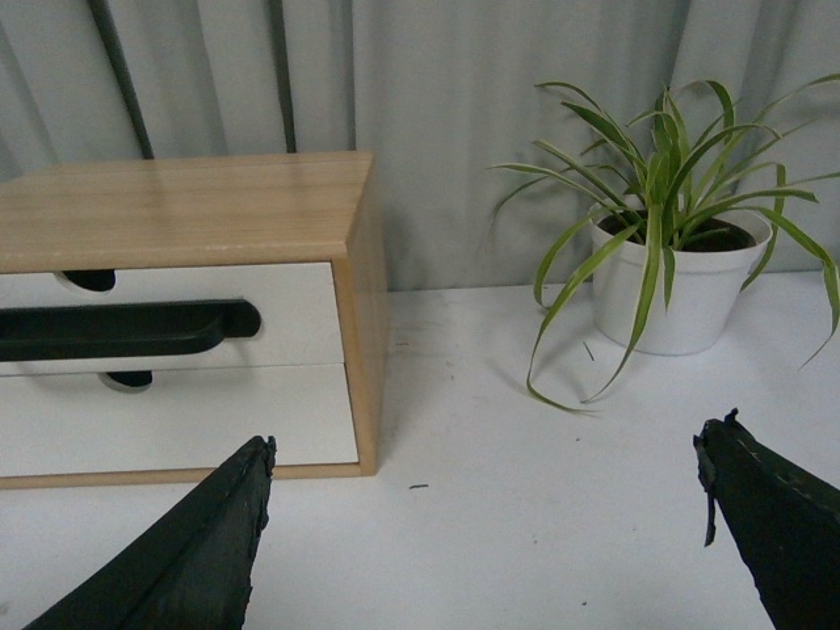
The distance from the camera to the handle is 332 mm.
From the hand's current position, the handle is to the left.
